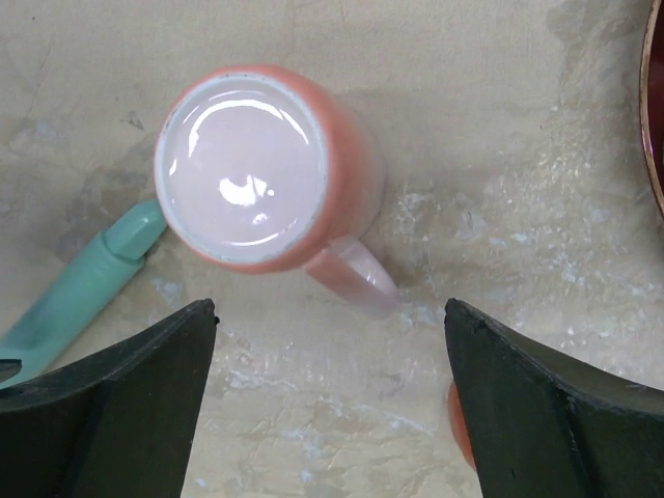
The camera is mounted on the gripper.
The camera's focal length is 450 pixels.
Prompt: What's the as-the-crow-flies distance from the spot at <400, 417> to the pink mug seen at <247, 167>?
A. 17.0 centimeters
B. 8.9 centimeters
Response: A

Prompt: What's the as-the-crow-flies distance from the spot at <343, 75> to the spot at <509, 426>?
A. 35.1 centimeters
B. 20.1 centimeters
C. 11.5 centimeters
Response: B

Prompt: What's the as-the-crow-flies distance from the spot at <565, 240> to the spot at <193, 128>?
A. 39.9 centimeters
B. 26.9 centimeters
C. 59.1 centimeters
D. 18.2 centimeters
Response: D

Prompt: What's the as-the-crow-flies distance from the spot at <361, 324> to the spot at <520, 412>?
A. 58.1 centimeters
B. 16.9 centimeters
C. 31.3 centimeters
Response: B

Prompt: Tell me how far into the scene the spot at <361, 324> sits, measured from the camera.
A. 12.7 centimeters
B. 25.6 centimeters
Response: B

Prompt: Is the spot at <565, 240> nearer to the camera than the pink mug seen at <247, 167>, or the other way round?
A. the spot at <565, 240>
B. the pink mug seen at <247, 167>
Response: B

